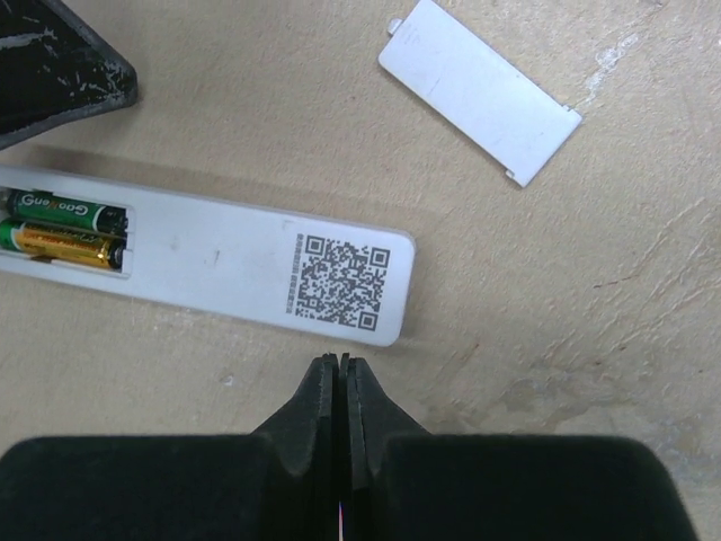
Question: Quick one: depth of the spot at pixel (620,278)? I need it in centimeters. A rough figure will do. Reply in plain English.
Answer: Seen from the camera, the spot at pixel (620,278) lies at a depth of 16 cm.

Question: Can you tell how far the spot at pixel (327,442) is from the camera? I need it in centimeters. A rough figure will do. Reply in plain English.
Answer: From the viewpoint of this photo, the spot at pixel (327,442) is 8 cm away.

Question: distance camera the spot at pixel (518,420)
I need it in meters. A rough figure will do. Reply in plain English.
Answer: In camera coordinates, the spot at pixel (518,420) has a depth of 0.17 m.

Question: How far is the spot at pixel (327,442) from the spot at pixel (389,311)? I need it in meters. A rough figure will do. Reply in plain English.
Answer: The spot at pixel (389,311) lies at a distance from the spot at pixel (327,442) of about 0.07 m.

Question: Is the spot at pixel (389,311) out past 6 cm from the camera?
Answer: yes

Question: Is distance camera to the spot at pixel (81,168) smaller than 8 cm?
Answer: no

